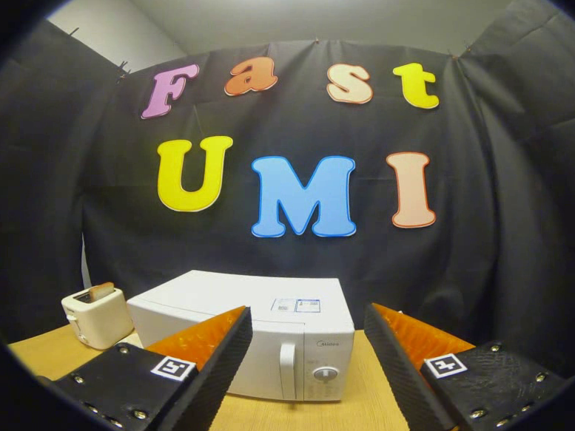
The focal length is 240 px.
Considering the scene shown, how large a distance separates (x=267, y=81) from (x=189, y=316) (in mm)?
928

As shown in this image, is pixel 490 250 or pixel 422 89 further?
pixel 422 89

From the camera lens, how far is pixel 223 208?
80.1 cm

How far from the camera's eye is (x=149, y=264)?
0.801 metres

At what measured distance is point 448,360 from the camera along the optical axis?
2.57 inches

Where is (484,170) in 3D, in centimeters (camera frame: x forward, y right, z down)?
(57.6, 62.5, -16.8)

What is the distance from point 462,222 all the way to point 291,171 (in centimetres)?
60.2

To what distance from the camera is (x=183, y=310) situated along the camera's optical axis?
1.123 ft

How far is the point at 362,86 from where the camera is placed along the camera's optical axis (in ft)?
2.545

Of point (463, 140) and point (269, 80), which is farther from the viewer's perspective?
point (269, 80)

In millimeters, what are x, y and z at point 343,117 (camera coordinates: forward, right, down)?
(778, 190, -401)

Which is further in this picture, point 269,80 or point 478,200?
point 269,80

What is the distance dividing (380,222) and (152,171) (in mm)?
869

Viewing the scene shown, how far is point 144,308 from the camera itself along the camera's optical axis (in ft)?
1.070

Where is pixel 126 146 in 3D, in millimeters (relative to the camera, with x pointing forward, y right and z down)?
(855, -720, -339)

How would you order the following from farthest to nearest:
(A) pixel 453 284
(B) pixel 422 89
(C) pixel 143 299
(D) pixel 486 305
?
(B) pixel 422 89 > (A) pixel 453 284 > (D) pixel 486 305 > (C) pixel 143 299

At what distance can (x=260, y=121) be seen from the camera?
810mm

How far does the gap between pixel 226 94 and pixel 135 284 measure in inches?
37.02

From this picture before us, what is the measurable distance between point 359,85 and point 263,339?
3.151ft

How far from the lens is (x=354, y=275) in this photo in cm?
73.7

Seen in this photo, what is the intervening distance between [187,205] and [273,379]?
695 millimetres

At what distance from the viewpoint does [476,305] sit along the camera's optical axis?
21.35 inches

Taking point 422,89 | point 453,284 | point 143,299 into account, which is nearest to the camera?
point 143,299
